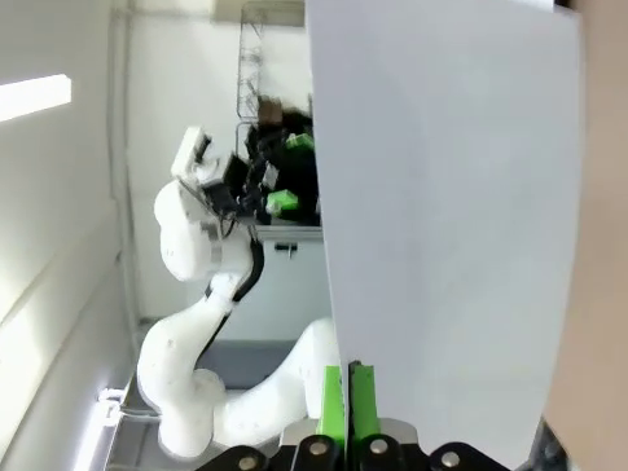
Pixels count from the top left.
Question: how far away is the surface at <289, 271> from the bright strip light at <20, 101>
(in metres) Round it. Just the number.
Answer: 3.1

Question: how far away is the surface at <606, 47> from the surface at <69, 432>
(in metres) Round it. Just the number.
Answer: 3.5

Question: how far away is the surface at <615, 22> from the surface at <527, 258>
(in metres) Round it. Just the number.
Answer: 0.4

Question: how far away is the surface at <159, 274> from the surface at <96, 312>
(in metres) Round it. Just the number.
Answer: 1.1

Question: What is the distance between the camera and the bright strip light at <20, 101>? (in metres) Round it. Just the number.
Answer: 2.3

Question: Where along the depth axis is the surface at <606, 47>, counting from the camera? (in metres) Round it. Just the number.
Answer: 0.4

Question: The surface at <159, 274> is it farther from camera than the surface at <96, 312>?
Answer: yes

